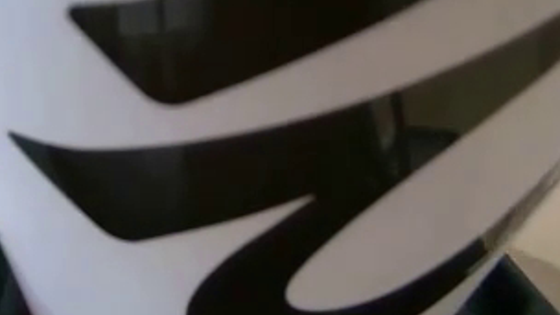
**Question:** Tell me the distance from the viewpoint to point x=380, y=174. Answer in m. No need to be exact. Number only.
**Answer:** 0.05

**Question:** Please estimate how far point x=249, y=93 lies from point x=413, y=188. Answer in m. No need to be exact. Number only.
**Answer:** 0.02

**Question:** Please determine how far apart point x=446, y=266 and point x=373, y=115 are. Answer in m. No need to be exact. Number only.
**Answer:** 0.02

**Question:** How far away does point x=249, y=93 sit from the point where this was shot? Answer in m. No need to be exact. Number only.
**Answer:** 0.05

